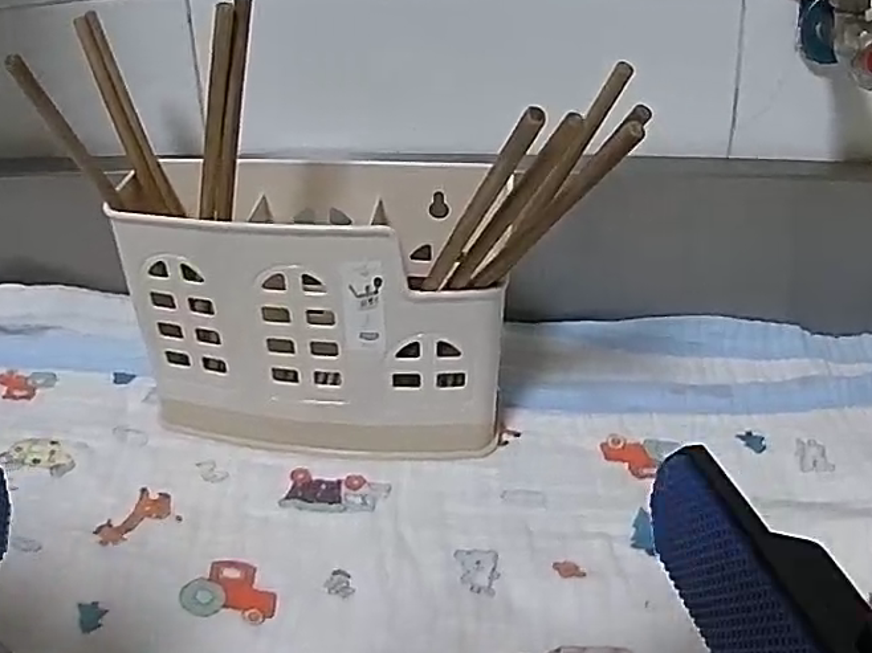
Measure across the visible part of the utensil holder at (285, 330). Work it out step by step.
True span ≈ 18.8 cm
Edges: (134, 304), (501, 311)
Span in the image = √((501 − 134)² + (311 − 304)²) = 367 px
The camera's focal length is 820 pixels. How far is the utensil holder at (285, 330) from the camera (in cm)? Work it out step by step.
Depth = focal length × true span ÷ span in the image = 820 × 18.8 ÷ 367 = 42.0 cm
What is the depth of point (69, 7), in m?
0.492
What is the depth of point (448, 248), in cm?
34.3
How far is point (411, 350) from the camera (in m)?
0.392
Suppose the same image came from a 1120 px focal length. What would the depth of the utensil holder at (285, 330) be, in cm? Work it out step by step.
Depth = focal length × true span ÷ span in the image = 1120 × 18.8 ÷ 367 = 57.4 cm
